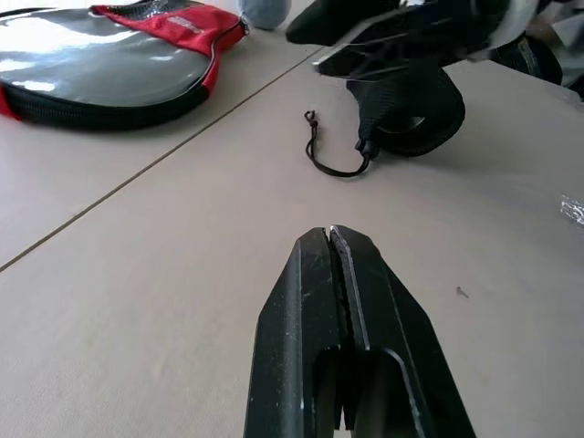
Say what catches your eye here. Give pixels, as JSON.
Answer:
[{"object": "black drawstring pouch", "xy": [407, 108]}]

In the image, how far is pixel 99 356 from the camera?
5.63 inches

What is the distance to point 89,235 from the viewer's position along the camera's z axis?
0.182 m

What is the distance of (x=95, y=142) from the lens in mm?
231

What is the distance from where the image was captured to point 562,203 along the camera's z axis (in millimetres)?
301

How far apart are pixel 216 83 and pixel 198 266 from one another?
0.203m

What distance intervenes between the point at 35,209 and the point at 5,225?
0.050 ft

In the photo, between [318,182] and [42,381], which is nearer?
[42,381]

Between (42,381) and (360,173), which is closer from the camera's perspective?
(42,381)

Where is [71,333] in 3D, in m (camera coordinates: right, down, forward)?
(-0.092, 0.047, 0.147)

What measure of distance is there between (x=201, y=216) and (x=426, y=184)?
17.0 cm

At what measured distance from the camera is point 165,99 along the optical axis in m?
0.257

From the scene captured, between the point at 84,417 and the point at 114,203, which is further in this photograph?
the point at 114,203

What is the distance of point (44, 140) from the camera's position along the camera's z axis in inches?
8.72

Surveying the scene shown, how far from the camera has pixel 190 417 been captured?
0.440 feet

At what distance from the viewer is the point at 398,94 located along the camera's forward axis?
0.793 ft

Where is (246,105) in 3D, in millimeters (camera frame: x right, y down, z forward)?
(-40, -99, 307)

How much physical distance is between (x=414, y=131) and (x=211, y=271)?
0.622 ft
